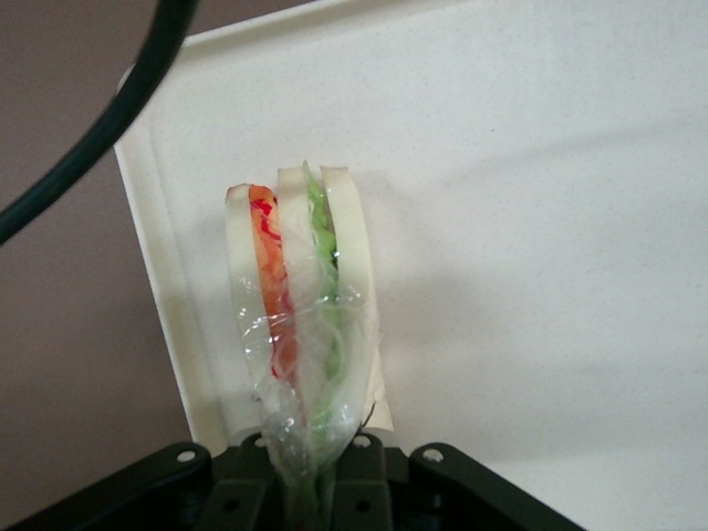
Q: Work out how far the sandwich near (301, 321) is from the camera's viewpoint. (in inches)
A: 5.1
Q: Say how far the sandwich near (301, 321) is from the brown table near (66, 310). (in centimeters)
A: 15.4
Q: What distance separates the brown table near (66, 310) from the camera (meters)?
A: 0.215
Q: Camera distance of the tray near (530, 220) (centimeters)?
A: 17.7
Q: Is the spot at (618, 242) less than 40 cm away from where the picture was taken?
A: Yes
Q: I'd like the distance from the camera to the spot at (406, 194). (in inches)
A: 7.1
